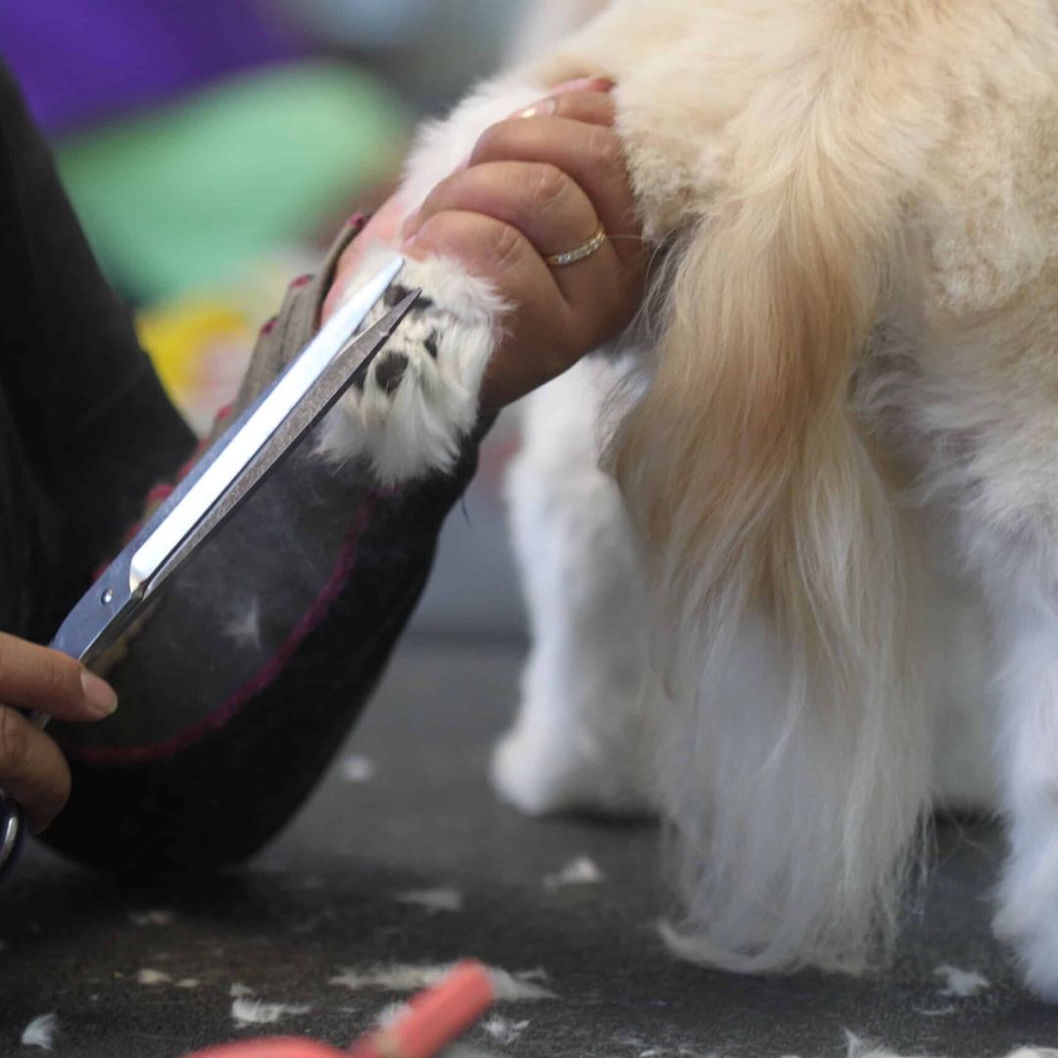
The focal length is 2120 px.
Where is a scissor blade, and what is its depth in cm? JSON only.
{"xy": [130, 586], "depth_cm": 55.1}
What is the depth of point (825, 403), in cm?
55.9
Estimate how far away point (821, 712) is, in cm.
58.5
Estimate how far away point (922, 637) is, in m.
0.591
